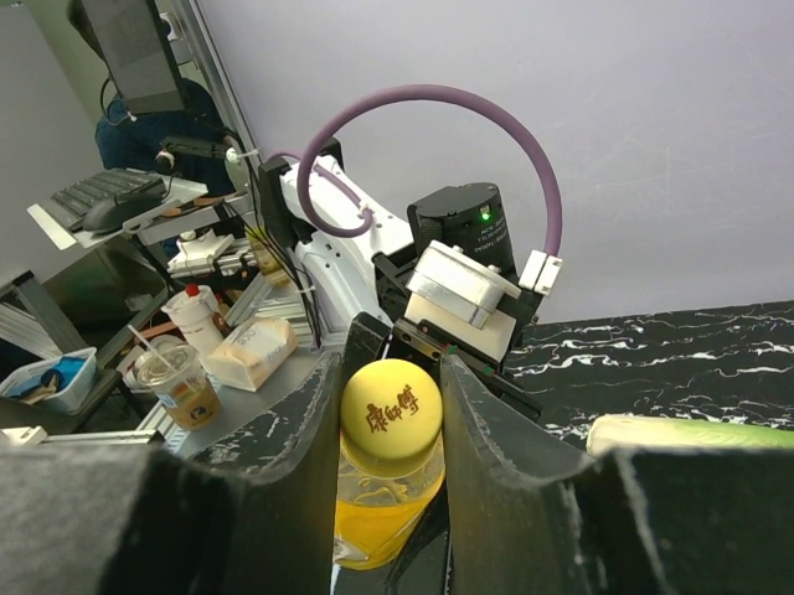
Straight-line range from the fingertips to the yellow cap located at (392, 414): 1.0 inches.
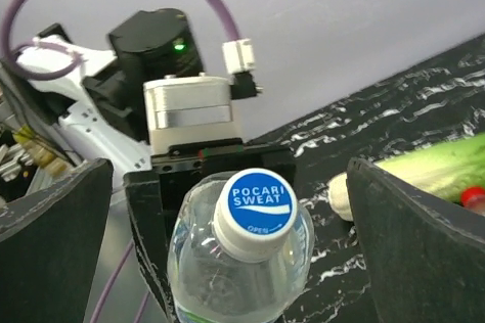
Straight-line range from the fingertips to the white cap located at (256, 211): 0.7 inches.
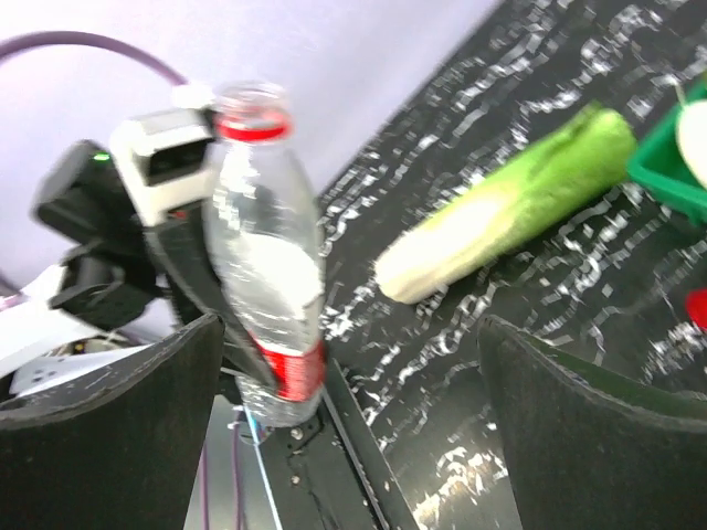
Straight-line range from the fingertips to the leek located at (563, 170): 13.9 inches.
